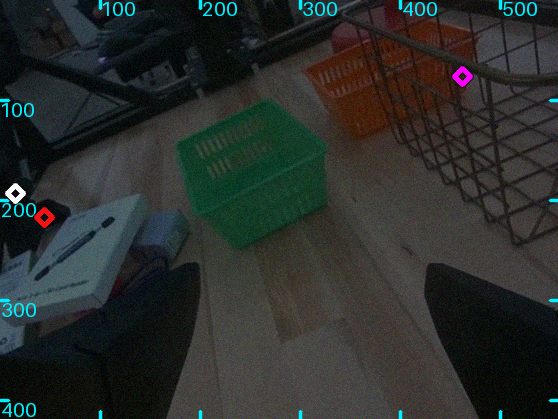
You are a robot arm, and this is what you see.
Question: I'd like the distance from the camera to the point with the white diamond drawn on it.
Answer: approximately 394 millimeters

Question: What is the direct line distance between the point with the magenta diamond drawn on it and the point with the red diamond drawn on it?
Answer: approximately 463 millimeters

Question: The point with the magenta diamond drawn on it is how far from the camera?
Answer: approximately 368 millimeters

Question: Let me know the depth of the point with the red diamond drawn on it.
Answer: approximately 415 millimeters

